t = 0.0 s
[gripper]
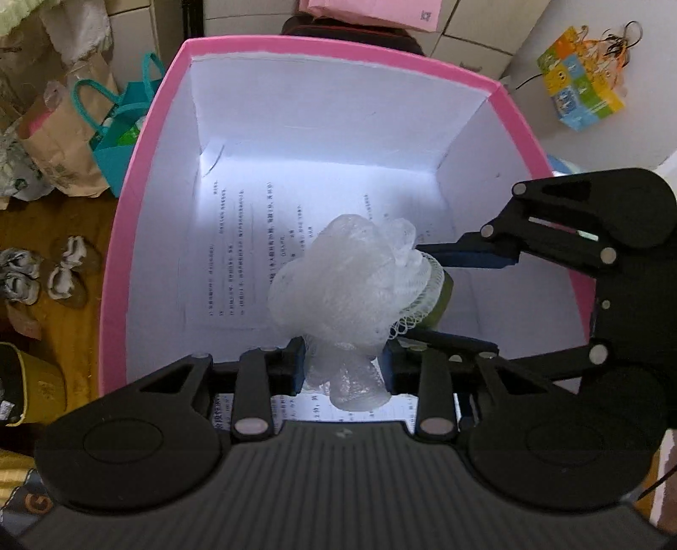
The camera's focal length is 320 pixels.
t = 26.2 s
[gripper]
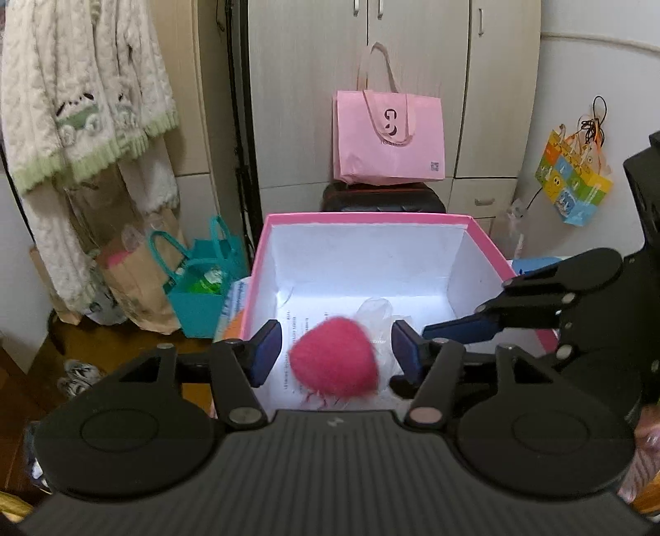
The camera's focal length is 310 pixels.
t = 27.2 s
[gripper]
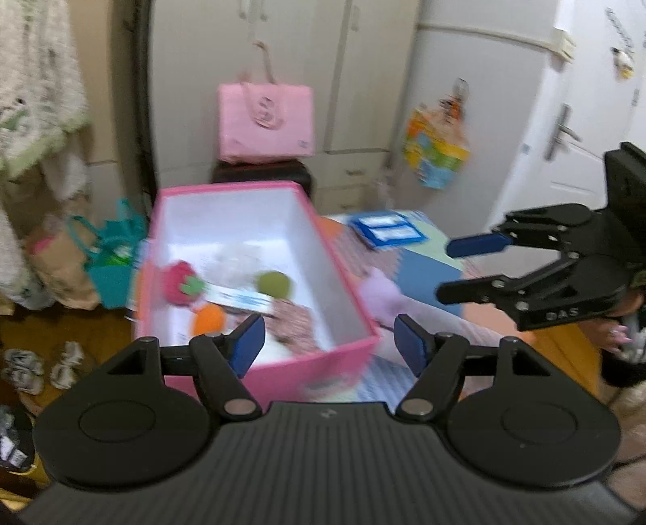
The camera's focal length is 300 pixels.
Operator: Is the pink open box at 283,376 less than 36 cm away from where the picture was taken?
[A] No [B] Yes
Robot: [B] Yes
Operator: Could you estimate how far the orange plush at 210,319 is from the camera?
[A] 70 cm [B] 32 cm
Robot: [B] 32 cm
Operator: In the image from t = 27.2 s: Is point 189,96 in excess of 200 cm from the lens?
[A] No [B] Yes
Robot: [A] No
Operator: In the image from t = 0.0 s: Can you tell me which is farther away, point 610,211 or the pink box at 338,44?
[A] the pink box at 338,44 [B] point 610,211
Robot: [A] the pink box at 338,44
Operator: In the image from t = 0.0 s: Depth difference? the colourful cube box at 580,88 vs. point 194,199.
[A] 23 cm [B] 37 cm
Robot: [B] 37 cm
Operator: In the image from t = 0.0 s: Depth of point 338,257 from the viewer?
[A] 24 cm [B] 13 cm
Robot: [B] 13 cm
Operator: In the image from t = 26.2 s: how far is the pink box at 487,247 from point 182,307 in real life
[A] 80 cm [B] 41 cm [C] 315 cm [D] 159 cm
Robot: [A] 80 cm
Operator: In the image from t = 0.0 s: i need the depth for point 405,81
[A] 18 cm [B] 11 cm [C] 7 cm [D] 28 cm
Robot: [A] 18 cm
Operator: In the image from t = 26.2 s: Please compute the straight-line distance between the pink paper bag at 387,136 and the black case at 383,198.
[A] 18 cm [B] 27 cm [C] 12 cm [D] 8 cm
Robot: [A] 18 cm
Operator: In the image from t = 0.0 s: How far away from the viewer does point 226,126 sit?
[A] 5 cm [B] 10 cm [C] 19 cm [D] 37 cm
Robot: [C] 19 cm
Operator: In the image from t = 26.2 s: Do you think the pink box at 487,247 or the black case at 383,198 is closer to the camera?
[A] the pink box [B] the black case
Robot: [A] the pink box
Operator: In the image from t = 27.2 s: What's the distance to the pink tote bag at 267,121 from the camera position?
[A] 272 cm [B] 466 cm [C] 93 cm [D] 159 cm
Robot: [C] 93 cm
